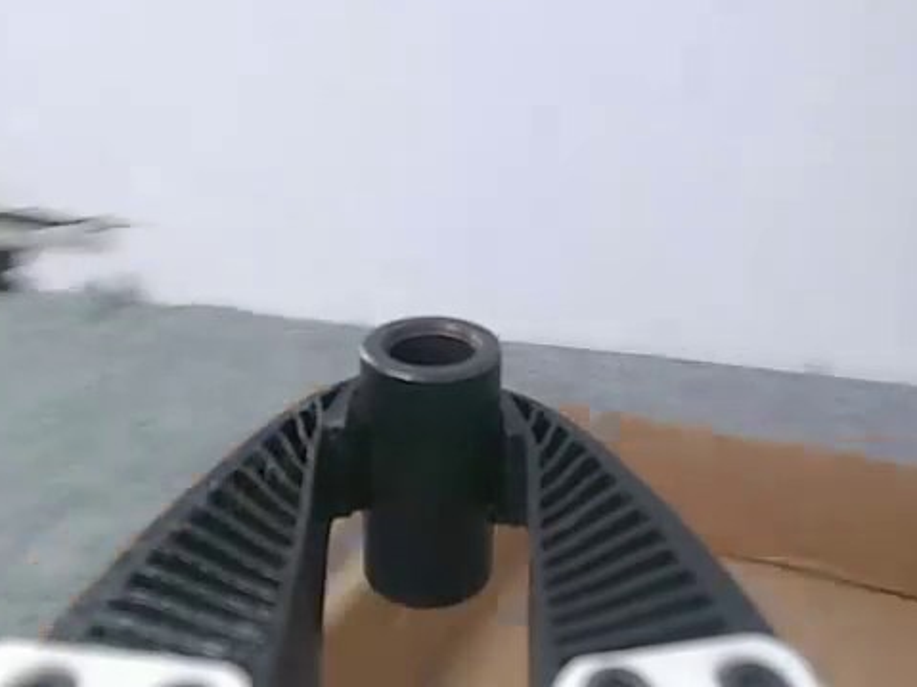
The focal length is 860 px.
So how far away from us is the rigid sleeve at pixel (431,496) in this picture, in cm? It's 11.0 centimeters away.
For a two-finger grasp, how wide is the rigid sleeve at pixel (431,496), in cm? Somewhere near 1.8 centimeters.
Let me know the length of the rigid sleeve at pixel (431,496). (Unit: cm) Somewhere around 3.7 centimeters.
